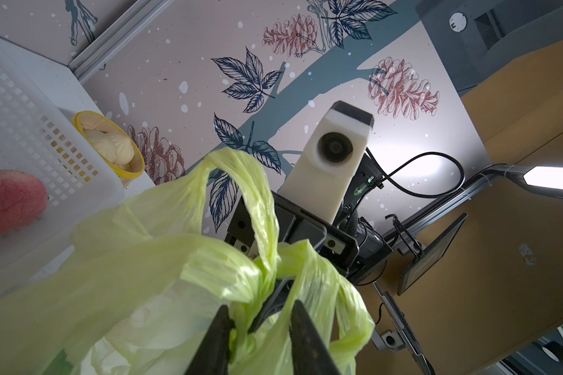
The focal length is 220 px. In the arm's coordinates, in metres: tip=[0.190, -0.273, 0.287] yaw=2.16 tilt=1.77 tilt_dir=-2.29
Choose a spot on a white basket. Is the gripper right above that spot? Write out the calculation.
White basket: at (11, 130)
Spot straight below the gripper: (258, 311)
Gap right in the picture ≈ -0.288 m
Gap up in the picture ≈ 0.226 m
Picture right, in the arm's axes = (cos(yaw), sin(yaw)) = (cos(2.16), sin(2.16)) = (-0.556, 0.831)
Picture up, in the arm's axes = (-sin(yaw), cos(yaw)) = (-0.831, -0.556)
Move = gap right × picture right + gap up × picture up = -0.288 × (-0.556, 0.831) + 0.226 × (-0.831, -0.556) = (-0.028, -0.365) m
Target = tip + move = (0.190, -0.273) + (-0.028, -0.365) = (0.162, -0.638) m
Distance to move = √((-0.028)² + (-0.365)²) = 0.366 m
Lined up (within 0.02 m)? 0.366 ≥ 0.02, so no
